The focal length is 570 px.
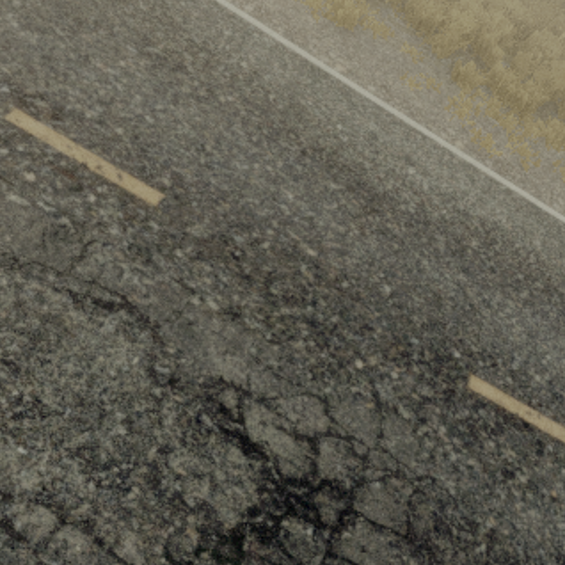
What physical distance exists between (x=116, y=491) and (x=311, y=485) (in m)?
1.53

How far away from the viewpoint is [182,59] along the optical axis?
22.1 feet

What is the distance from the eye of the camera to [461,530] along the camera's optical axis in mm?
4672

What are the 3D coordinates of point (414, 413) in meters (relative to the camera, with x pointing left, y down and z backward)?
(-1.22, 1.23, -5.17)

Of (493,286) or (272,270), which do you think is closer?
(272,270)

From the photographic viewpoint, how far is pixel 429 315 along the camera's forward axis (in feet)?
19.5

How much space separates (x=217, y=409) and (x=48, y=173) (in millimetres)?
2551

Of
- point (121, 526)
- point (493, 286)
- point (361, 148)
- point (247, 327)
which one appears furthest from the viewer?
point (361, 148)

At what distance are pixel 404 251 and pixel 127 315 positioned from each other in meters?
3.20

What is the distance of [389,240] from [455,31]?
15.2 feet

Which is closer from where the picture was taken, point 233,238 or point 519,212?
point 233,238

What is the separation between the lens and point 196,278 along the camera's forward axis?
16.6 ft

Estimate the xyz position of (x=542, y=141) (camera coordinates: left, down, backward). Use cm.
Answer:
(-412, -215, -960)

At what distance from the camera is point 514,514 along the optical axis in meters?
4.97

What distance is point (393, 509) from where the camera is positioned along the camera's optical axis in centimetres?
455

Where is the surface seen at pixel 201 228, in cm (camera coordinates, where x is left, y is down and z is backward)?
(76, -47, -540)

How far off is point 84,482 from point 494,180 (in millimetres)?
6649

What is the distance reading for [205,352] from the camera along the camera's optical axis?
468 centimetres

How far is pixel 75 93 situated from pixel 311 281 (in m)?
2.91

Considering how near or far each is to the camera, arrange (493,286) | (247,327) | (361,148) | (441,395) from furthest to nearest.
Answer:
(361,148) → (493,286) → (441,395) → (247,327)

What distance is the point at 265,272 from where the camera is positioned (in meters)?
5.40

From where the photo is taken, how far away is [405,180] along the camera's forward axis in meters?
7.18

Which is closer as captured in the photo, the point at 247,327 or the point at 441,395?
the point at 247,327
